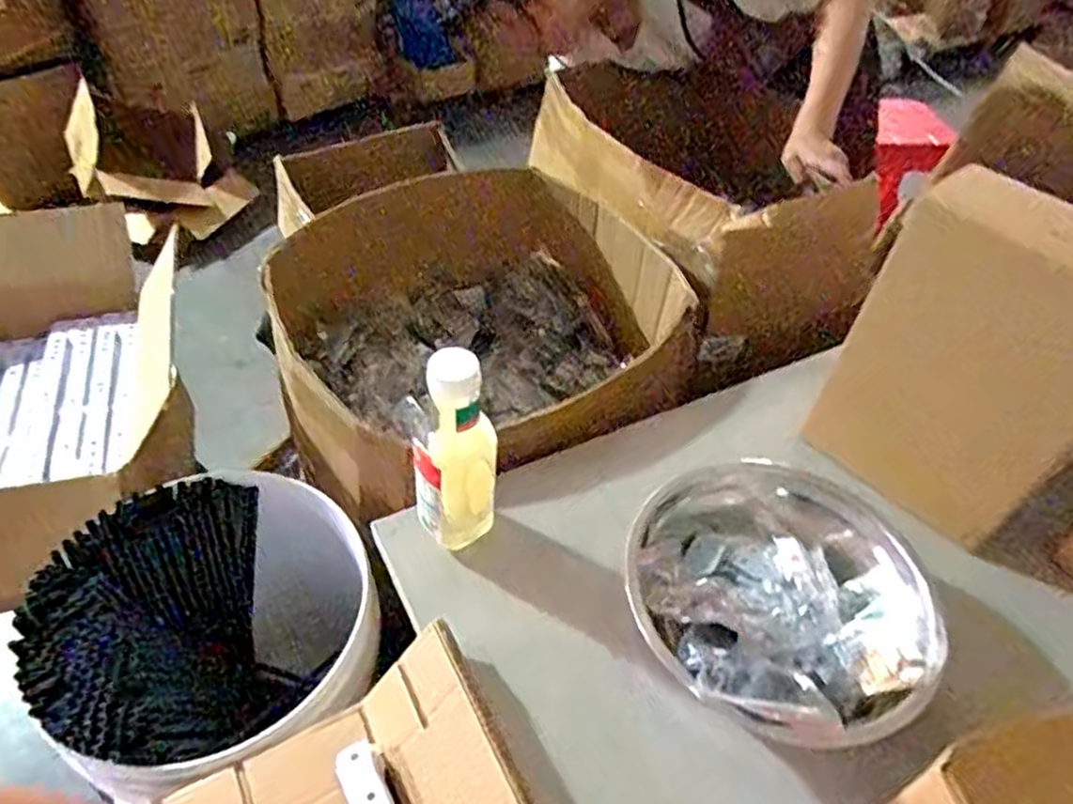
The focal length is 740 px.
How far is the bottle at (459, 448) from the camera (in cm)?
61.3
